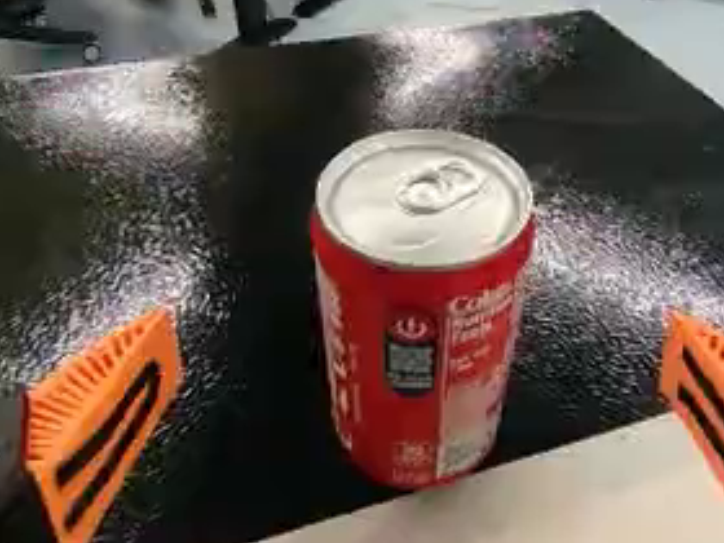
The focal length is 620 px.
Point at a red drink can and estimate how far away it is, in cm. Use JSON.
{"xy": [422, 298], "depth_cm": 14.1}
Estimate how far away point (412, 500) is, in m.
0.199
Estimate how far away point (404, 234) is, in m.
0.145
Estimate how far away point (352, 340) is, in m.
0.159
